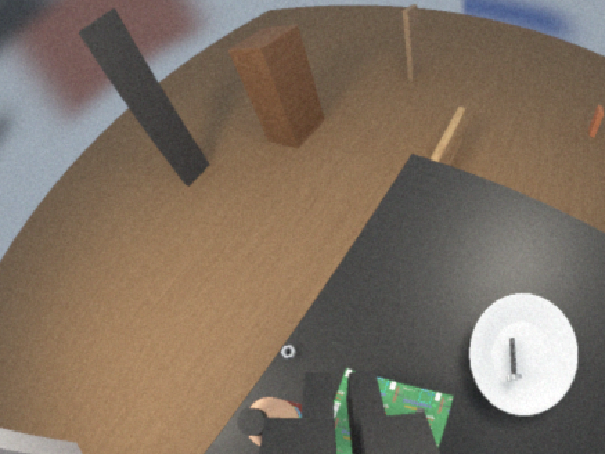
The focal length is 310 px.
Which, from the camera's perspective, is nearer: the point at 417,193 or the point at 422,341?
the point at 422,341

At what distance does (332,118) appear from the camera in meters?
2.185

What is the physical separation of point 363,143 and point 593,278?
1.691 meters

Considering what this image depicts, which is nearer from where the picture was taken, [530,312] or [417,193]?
[530,312]

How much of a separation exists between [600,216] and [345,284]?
1762mm

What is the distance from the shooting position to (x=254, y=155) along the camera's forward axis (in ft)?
7.072

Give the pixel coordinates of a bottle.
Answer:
(255, 417)

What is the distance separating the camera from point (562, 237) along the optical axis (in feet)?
1.434

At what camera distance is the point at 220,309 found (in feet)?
4.927

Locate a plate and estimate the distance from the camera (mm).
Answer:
(533, 350), 350 mm

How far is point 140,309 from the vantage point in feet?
5.381

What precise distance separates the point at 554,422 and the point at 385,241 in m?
0.421

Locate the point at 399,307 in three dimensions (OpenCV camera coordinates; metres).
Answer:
(0.152, 0.126, 0.460)

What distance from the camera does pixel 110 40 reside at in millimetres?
1287

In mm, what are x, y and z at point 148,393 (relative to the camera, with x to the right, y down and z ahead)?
(-808, 845, 1312)

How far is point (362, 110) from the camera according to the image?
7.107ft

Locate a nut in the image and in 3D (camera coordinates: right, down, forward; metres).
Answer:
(291,355), at (-0.018, 0.196, 0.450)

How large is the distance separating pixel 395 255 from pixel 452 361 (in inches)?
8.01

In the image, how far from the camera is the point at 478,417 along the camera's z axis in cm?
32.8
